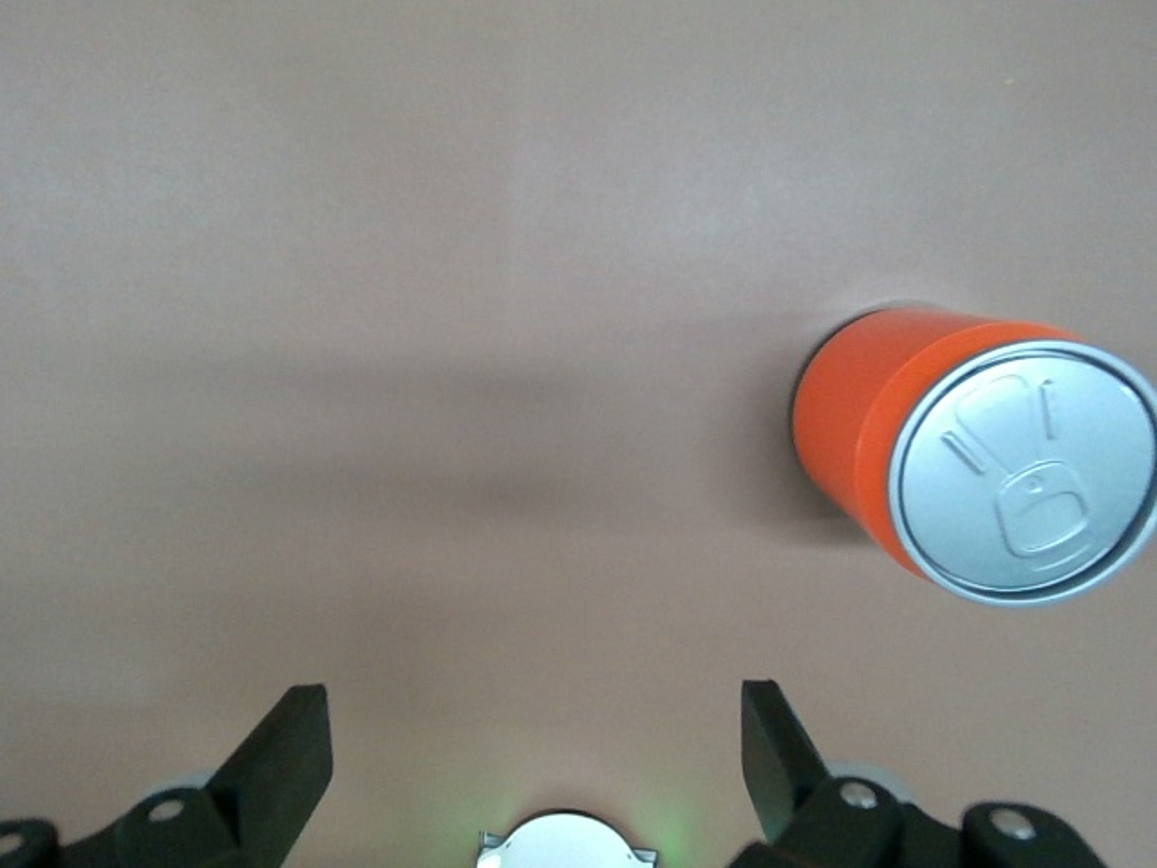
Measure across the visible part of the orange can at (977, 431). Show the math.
Real span ~ 17.1 cm
Opposite edges: (955, 592), (994, 318)
Span in pixels = sqrt((994 - 955)**2 + (592 - 318)**2) = 277 px
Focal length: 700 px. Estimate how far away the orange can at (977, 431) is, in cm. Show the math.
Depth = focal length * real span / span in pixels = 700 * 17.1 / 277 = 43.2 cm
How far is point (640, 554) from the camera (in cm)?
65.2
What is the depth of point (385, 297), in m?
0.608
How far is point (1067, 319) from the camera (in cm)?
58.4
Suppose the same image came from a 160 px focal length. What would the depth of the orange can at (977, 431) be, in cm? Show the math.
Depth = focal length * real span / span in pixels = 160 * 17.1 / 277 = 9.9 cm
